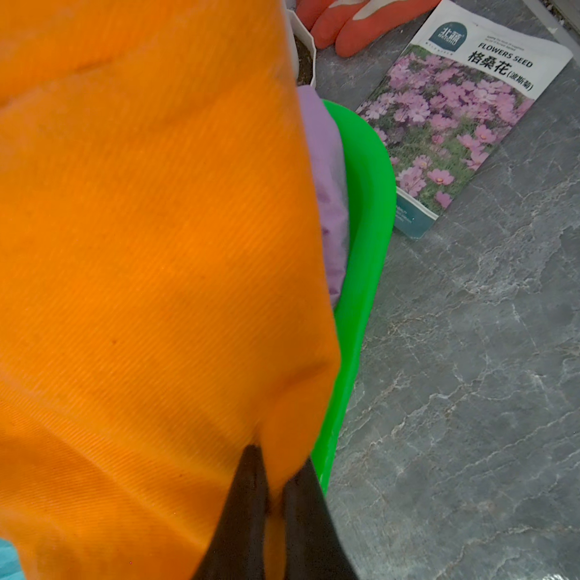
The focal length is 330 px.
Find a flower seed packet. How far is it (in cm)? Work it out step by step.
Position in the image: (469, 75)
Opposite edges: (394, 65), (493, 147)
Size in the image = √((493 − 394)² + (147 − 65)²) = 129 px
Actual size ≈ 10.7 cm
Distance = focal length × actual size / size in the image = 330 × 10.7 / 129 = 27.4 cm
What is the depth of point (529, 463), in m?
0.208
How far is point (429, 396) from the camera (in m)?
0.233
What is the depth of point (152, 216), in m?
0.067
